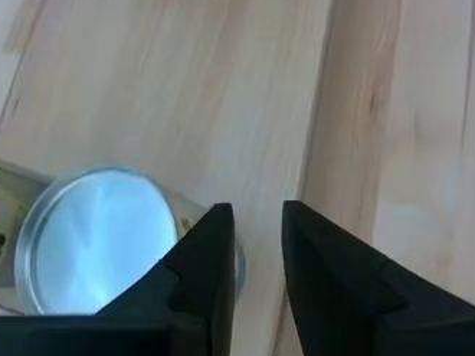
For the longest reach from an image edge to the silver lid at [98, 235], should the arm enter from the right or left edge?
Right

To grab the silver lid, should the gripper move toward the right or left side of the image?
Left

